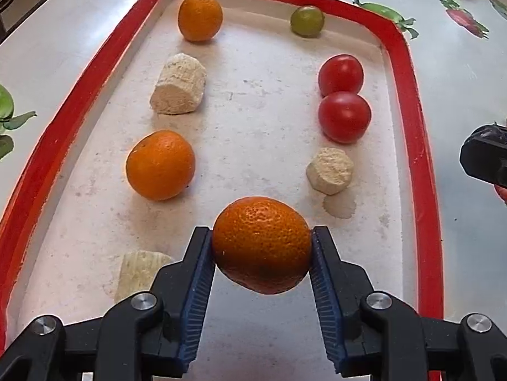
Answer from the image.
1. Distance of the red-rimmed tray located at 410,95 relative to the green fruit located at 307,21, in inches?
approximately 3.9 inches
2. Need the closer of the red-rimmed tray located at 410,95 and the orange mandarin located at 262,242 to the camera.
the orange mandarin
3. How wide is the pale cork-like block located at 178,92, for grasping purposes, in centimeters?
approximately 2.8 centimeters
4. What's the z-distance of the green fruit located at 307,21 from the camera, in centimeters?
approximately 25.8 centimeters
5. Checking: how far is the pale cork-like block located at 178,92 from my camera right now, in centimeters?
approximately 18.6 centimeters
